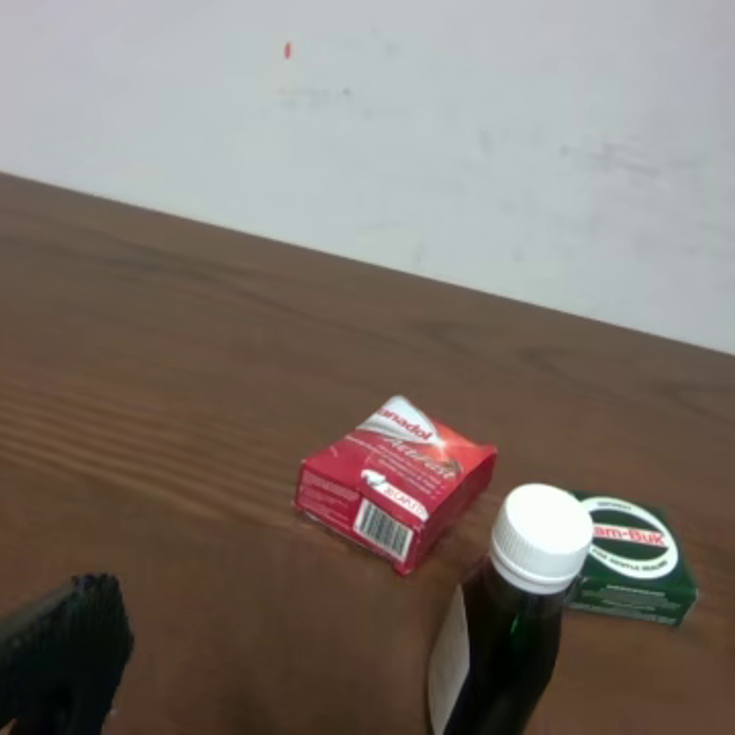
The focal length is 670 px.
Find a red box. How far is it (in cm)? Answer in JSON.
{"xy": [390, 482], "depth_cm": 31.8}
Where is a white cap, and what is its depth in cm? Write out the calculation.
Pixel: (546, 523)
Edge pixels: (517, 586), (563, 493)
Size in pixels = √((563 - 517)² + (586 - 493)²) = 104 px
Real size ≈ 3.4 cm
Distance from the camera = focal length · real size / size in pixels = 670 · 3.4 / 104 = 21.9 cm
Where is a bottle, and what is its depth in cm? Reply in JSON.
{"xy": [499, 635], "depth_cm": 21.4}
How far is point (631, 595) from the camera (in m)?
0.315
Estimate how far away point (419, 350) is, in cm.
50.7
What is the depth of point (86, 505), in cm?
31.6
